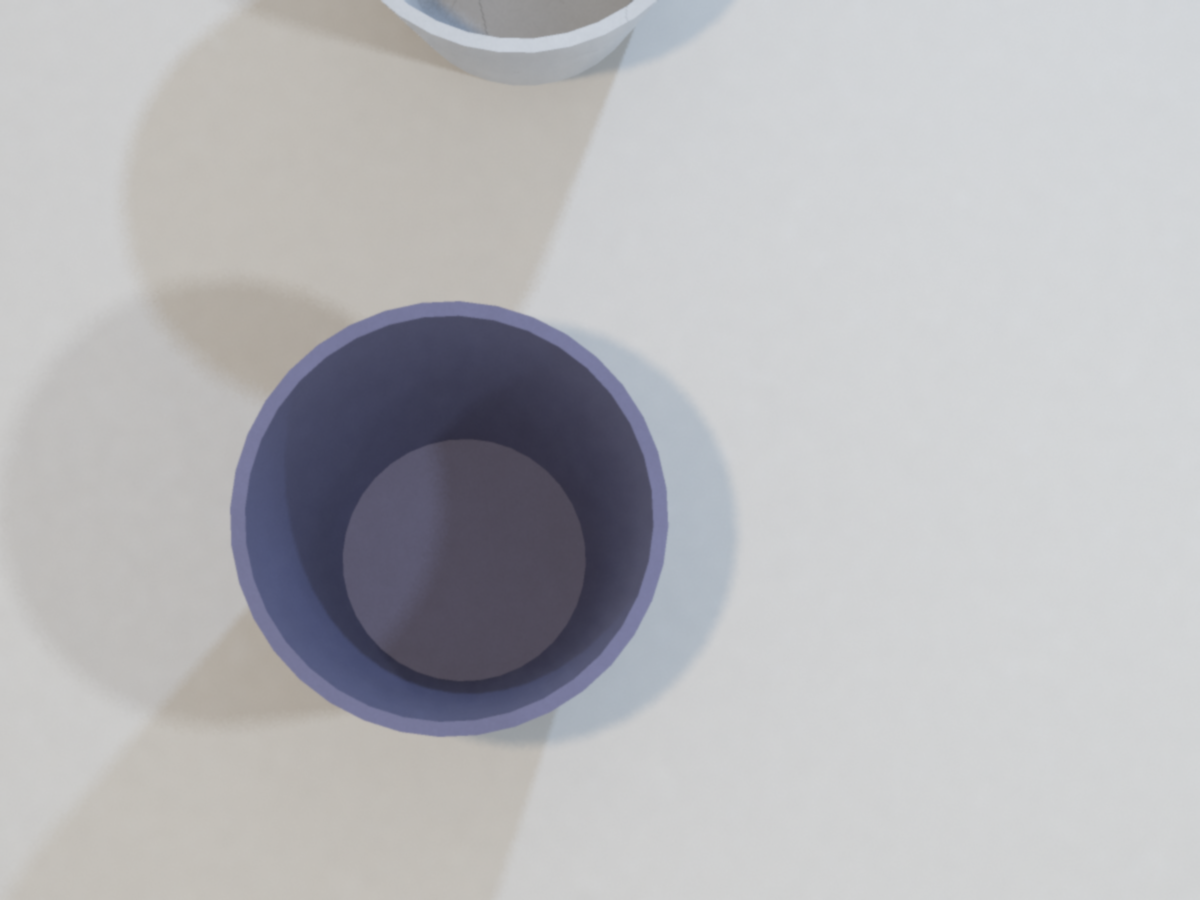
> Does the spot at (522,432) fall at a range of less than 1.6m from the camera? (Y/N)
Y
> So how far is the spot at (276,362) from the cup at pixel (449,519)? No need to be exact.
approximately 0.05m
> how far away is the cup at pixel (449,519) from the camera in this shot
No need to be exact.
approximately 0.73m
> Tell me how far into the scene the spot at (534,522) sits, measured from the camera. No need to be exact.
approximately 0.73m
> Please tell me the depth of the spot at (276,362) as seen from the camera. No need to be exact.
approximately 0.74m
